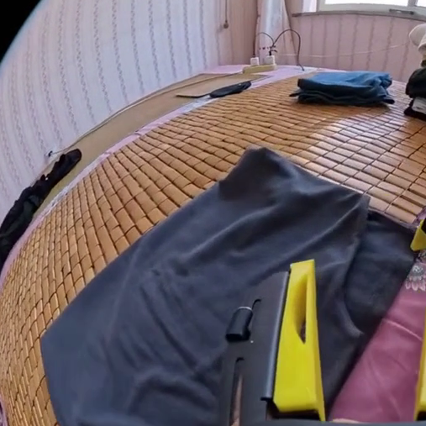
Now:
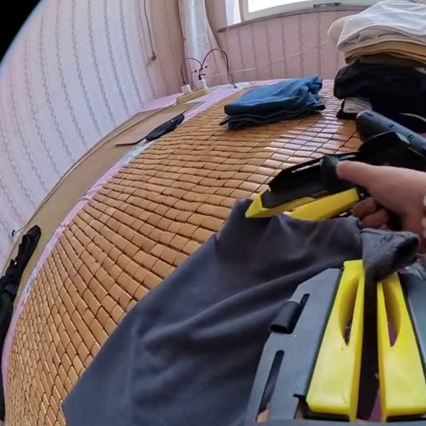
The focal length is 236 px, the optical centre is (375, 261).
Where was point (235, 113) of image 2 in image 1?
[307, 88]
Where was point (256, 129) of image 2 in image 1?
[325, 107]
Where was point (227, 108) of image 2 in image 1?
[300, 82]
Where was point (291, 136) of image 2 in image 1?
[360, 119]
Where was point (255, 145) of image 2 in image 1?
[323, 120]
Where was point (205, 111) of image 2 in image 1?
[272, 83]
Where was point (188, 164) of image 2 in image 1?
[254, 122]
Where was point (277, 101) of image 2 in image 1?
[350, 86]
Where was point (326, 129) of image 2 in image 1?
[393, 121]
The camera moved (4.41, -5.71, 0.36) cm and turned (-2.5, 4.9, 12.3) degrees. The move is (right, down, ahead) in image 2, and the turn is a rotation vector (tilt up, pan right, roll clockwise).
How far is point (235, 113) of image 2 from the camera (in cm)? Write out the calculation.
Match in image 1: (307, 88)
Lens distortion: too large to triangulate
Depth by eye ≈ 53.2 cm
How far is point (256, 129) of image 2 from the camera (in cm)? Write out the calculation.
Match in image 1: (325, 107)
Lens distortion: too large to triangulate
Depth by eye ≈ 55.5 cm
